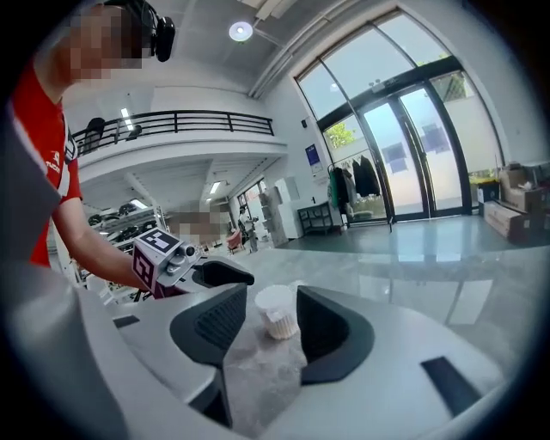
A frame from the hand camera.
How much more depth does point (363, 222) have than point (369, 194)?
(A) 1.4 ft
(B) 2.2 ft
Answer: A
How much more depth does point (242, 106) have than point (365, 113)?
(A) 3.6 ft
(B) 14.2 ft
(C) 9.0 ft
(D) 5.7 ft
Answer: A
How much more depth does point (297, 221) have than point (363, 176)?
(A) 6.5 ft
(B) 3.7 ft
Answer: B
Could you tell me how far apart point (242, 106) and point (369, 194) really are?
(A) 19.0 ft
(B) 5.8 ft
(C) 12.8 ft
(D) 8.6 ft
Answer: C
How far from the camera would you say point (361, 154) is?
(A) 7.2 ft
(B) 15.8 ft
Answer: A
